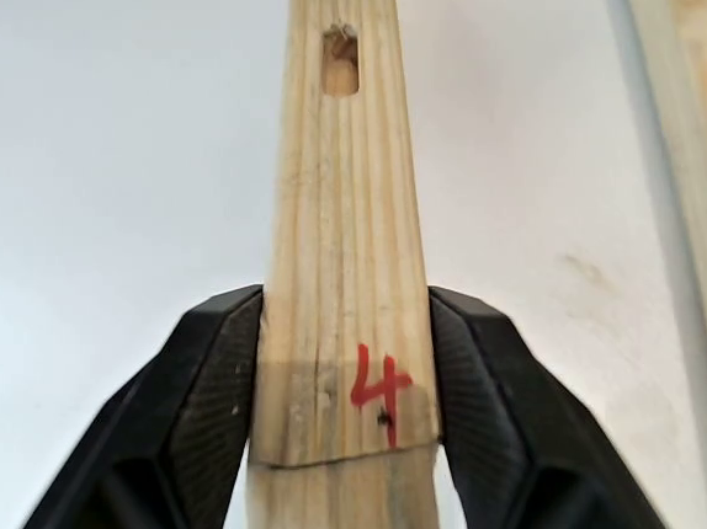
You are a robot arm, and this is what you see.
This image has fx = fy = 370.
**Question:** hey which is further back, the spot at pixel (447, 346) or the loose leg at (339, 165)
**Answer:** The loose leg at (339, 165).

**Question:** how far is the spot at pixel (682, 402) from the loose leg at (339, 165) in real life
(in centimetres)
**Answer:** 10.8 centimeters.

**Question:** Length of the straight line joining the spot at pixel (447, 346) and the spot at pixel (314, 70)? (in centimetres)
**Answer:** 8.7 centimeters.

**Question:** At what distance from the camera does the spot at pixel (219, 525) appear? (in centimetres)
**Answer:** 6.5 centimeters.

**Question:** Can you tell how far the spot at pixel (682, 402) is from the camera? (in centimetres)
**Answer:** 9.5 centimeters.

